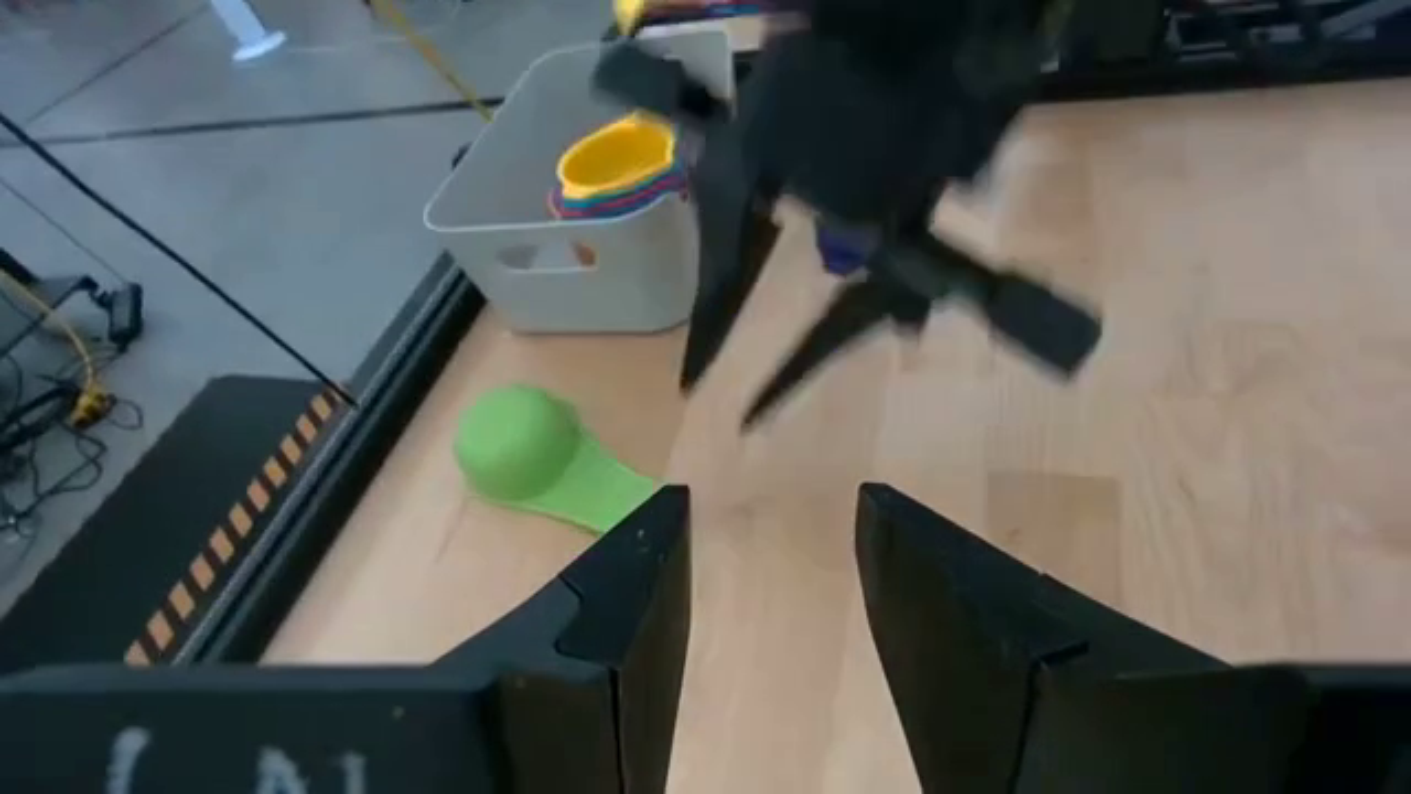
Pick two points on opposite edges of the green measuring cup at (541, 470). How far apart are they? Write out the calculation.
Real span ≈ 4.9 cm
Opposite edges: (512, 505), (580, 427)
Span in the image = √((580 − 512)² + (505 − 427)²) = 103 px
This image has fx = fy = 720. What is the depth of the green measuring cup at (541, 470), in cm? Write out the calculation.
Depth = focal length × real span ÷ span in the image = 720 × 4.9 ÷ 103 = 34.3 cm
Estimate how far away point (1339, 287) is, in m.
0.308
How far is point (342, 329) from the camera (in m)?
2.031
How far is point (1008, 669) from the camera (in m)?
0.062
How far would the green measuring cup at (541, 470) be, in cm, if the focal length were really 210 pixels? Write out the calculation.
Depth = focal length × real span ÷ span in the image = 210 × 4.9 ÷ 103 = 10.0 cm
